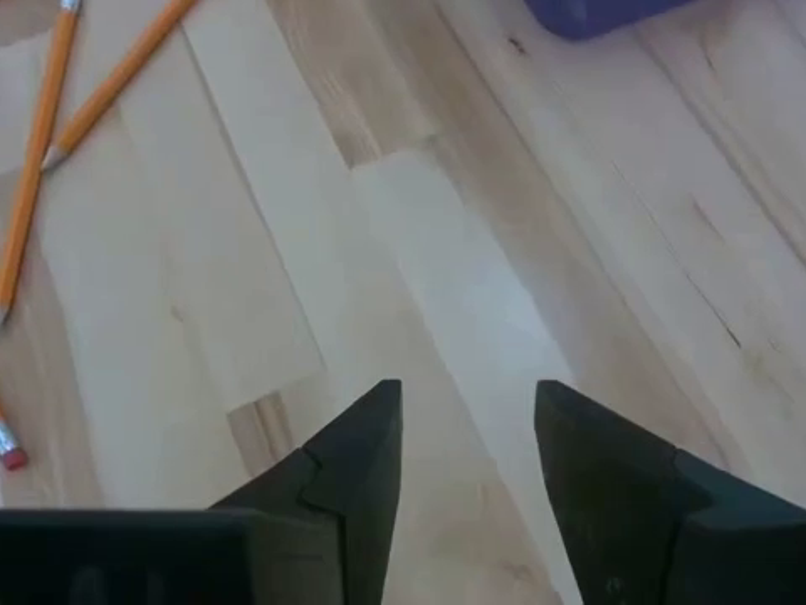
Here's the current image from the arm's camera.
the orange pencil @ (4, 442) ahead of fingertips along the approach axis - 8.1 centimeters
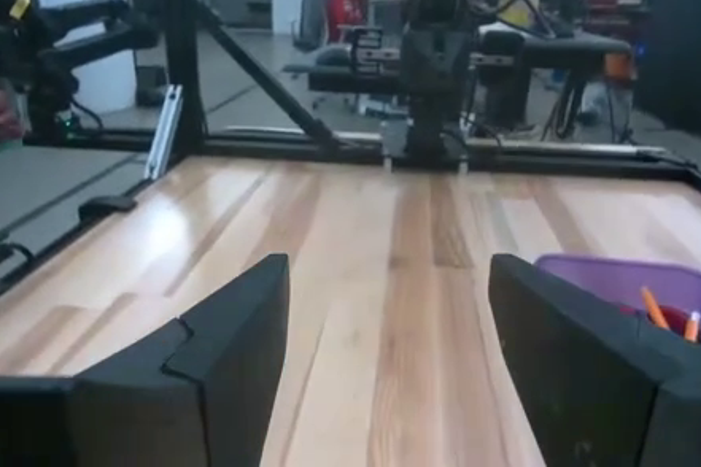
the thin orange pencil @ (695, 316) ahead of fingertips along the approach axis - 22.2 centimeters
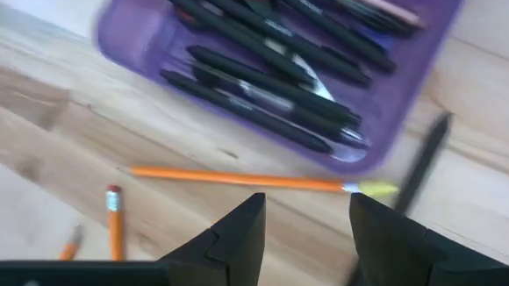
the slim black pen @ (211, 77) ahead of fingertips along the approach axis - 11.9 centimeters
